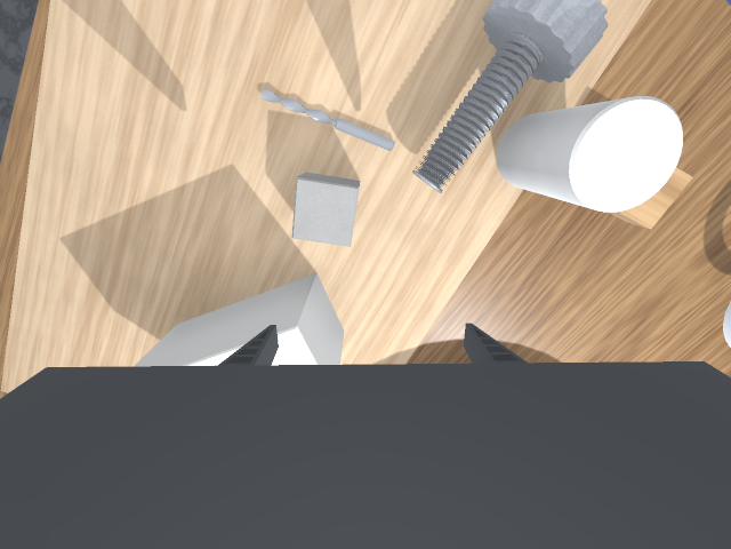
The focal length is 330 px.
Query: Which is the more distant of the spot at column 239, row 195 and the cylinder near column 594, row 152?
a: the spot at column 239, row 195 b: the cylinder near column 594, row 152
Result: a
Query: In terms of depth, which comes first from the camera: the spot at column 424, row 106 or the bolt near column 524, row 47?
a: the spot at column 424, row 106 b: the bolt near column 524, row 47
Result: b
Query: Estimate the distance between the camera and the block near column 324, row 208.
a: 16.9cm b: 10.2cm
Result: a
